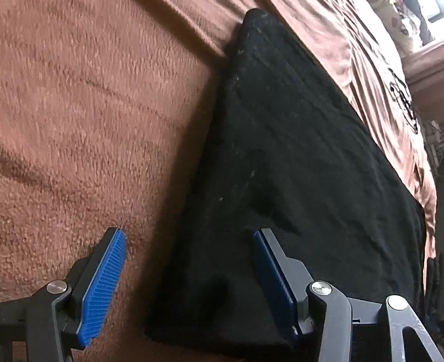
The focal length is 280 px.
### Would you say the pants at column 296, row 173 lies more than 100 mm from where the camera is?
yes

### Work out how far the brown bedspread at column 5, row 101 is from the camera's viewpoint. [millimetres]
98

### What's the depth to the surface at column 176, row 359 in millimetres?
127

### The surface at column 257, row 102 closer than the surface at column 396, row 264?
yes

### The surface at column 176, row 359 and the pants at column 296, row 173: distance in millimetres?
150

